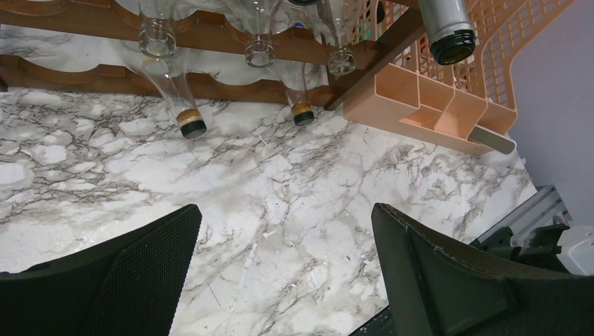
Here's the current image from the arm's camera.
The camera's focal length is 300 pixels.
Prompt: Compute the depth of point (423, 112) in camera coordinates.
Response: It's about 52.5 centimetres away.

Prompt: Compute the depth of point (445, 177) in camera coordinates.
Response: It's about 57.0 centimetres away.

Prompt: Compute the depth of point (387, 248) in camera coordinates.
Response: It's about 12.8 centimetres away.

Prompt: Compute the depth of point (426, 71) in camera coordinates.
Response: It's about 57.7 centimetres away.

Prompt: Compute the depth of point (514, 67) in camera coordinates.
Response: It's about 68.0 centimetres away.

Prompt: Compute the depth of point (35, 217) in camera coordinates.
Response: It's about 31.5 centimetres away.

